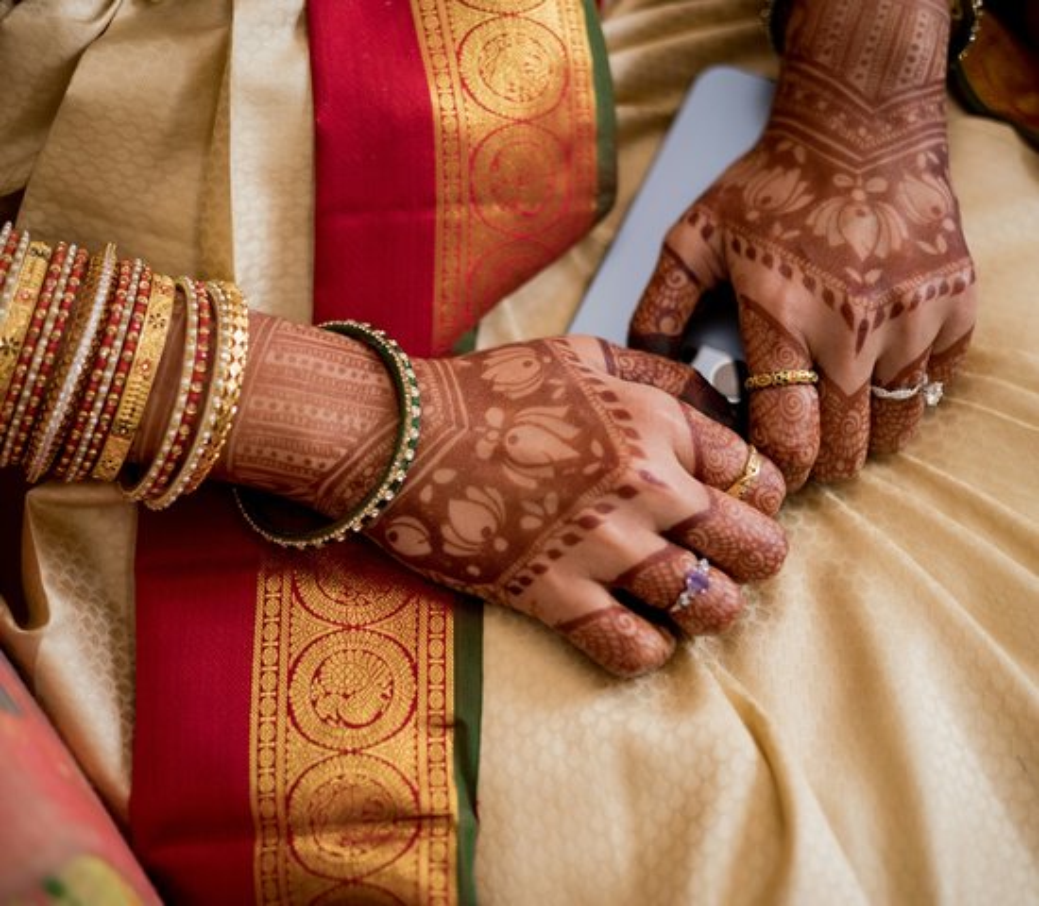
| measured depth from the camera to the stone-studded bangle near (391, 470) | 41.1cm |
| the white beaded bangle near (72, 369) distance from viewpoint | 38.7cm |
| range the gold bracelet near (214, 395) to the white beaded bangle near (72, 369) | 3.5cm |
